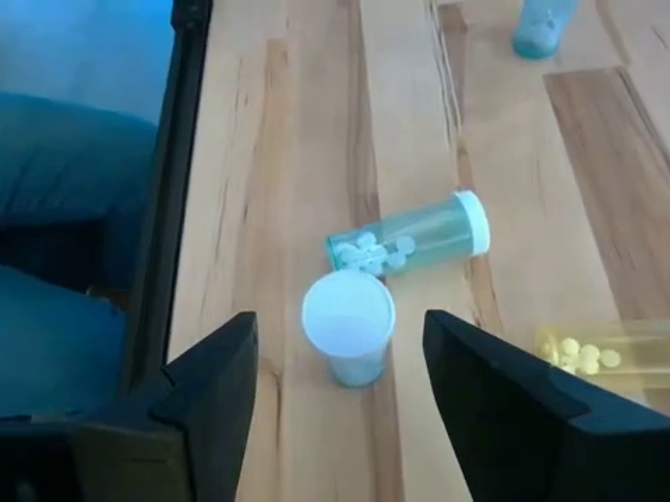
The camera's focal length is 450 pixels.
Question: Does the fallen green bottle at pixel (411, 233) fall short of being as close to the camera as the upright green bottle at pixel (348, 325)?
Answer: Yes

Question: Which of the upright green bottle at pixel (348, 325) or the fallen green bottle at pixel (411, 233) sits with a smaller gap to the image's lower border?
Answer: The upright green bottle

